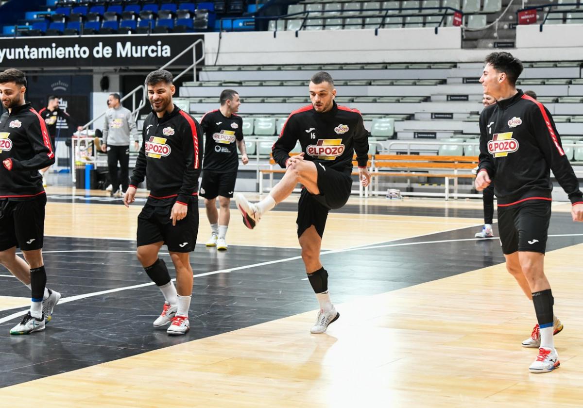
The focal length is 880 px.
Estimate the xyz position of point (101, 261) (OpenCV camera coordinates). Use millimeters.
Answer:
(-2082, 626, 9617)

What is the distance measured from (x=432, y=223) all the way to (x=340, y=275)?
5637mm

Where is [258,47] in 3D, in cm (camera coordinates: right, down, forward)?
(-92, -439, 2466)

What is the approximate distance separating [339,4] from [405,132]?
5717 mm

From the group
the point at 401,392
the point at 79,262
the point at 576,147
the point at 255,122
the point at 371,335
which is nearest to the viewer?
the point at 401,392

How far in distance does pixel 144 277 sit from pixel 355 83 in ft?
49.6

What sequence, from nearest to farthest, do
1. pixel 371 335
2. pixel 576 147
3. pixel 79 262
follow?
pixel 371 335 < pixel 79 262 < pixel 576 147

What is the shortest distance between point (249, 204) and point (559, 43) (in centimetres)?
1775

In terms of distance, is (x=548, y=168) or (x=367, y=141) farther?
(x=367, y=141)

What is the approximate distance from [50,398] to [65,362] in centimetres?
79

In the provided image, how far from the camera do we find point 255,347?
5531mm

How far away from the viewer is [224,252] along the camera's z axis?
1054 centimetres

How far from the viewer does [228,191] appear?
1071 centimetres

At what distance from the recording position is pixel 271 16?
2580 cm

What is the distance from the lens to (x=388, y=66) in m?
23.4

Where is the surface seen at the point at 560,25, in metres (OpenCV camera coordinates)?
(6.63, -4.41, 21.56)

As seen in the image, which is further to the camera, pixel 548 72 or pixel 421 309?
pixel 548 72

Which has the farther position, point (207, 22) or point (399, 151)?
point (207, 22)

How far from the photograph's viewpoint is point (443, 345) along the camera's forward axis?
559 cm

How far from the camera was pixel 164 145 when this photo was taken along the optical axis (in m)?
6.09

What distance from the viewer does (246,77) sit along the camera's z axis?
80.0 feet

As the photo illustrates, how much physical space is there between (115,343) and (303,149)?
73.7 inches

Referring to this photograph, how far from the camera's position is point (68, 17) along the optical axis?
2788cm
